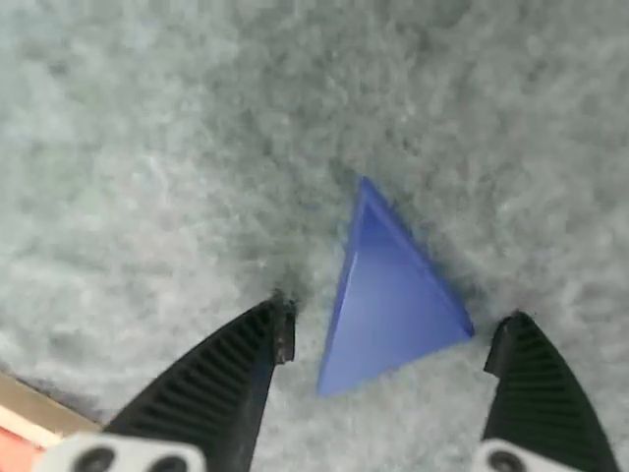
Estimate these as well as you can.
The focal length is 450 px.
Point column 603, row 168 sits 9.6 centimeters from the camera.
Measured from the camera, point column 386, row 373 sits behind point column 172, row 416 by 4.8 centimeters.
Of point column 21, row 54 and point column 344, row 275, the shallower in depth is point column 21, row 54.
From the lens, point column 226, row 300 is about 11.8 centimeters away.
